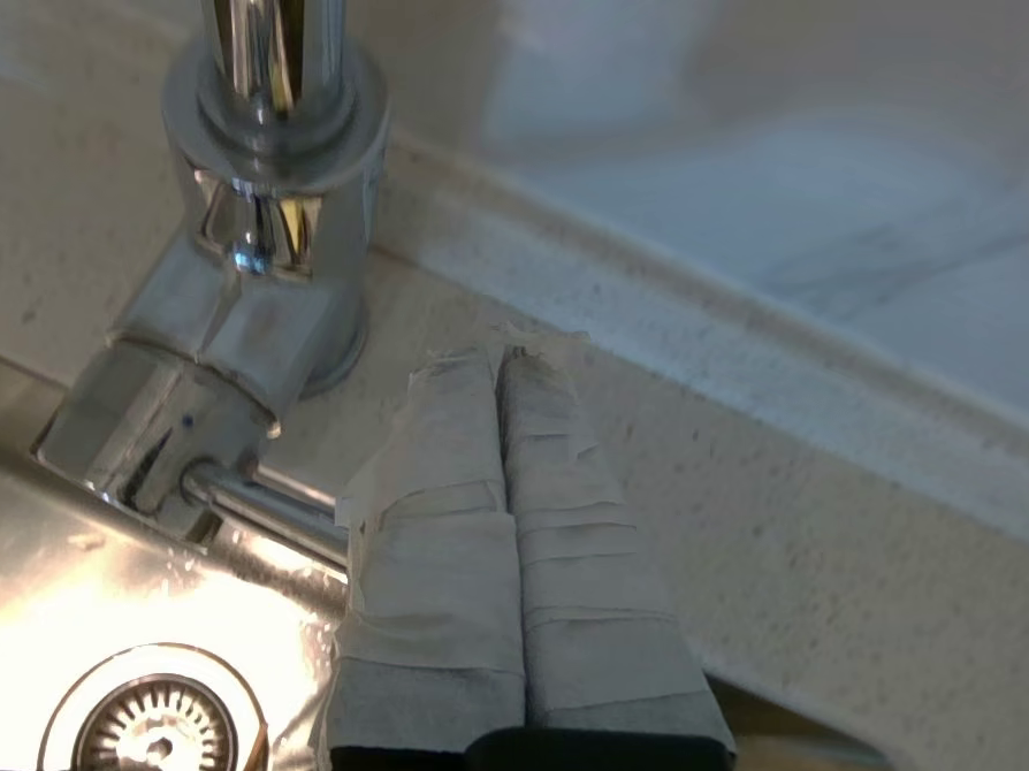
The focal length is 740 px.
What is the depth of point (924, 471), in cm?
25.9
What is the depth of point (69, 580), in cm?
41.1
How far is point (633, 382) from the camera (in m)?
0.26
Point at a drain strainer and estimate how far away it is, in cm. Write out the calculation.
Position in the image: (157, 728)
Endpoints: (87, 721), (231, 730)
Apparent span = sqrt((231 - 87)^2 + (730 - 721)^2) = 144 px
Real span ≈ 7.6 cm
Depth = focal length * real span / apparent span = 740 * 7.6 / 144 = 39.1 cm
